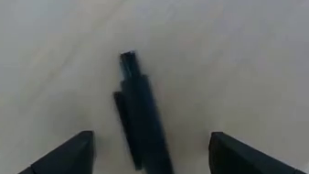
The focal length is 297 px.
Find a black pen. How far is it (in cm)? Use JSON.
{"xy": [147, 158], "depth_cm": 10.6}
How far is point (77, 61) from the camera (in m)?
0.11
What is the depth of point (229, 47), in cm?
10.8
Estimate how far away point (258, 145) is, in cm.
11.1
